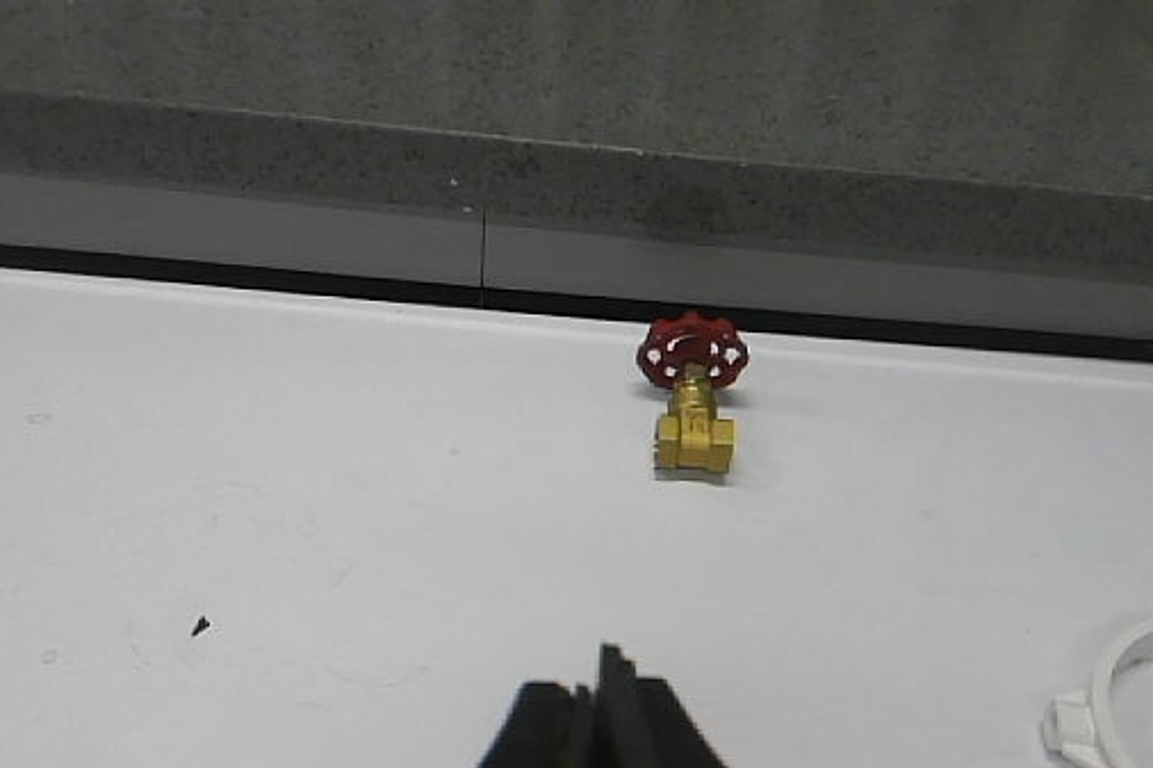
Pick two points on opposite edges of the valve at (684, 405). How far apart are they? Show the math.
True size: about 7.3 cm
Opposite edges: (674, 468), (699, 315)
Apparent size = sqrt((699 - 674)^2 + (468 - 315)^2) = 155 px
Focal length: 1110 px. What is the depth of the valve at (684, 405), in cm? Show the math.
Distance = focal length * true size / apparent size = 1110 * 7.3 / 155 = 52.3 cm
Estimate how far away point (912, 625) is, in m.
0.45
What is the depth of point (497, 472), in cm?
49.7
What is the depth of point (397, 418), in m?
0.52
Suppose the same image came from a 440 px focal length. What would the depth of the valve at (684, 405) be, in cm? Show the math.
Distance = focal length * true size / apparent size = 440 * 7.3 / 155 = 20.7 cm
